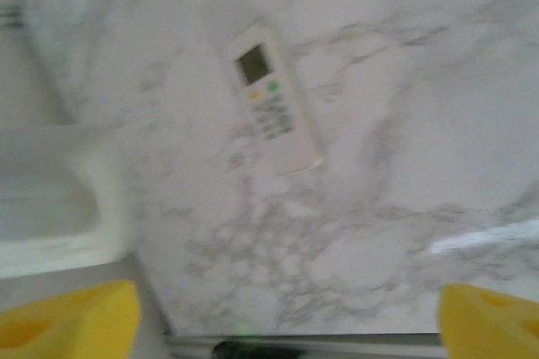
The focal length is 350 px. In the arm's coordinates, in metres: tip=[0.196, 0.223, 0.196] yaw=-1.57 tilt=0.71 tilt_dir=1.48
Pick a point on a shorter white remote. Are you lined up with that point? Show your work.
Shorter white remote: at (287, 142)
Where the gripper would land if lowered straight down: (480, 141)
Error right in the picture ≈ -0.147 m
Error up in the picture ≈ -0.028 m
Picture right, in the arm's axes = (cos(yaw), sin(yaw)) = (cos(-1.57), sin(-1.57)) = (0.001, -1.000)
Picture up, in the arm's axes = (-sin(yaw), cos(yaw)) = (1.000, 0.001)
Move = error right · picture right + error up · picture up = -0.147 · (0.001, -1.000) + (-0.028) · (1.000, 0.001) = (-0.028, 0.147) m
Goal = tip + move = (0.196, 0.223) + (-0.028, 0.147) = (0.168, 0.370) m
Length of the move = √((-0.028)² + 0.147²) = 0.150 m
Lined up (within 0.02 m)? 0.150 ≥ 0.02, so no
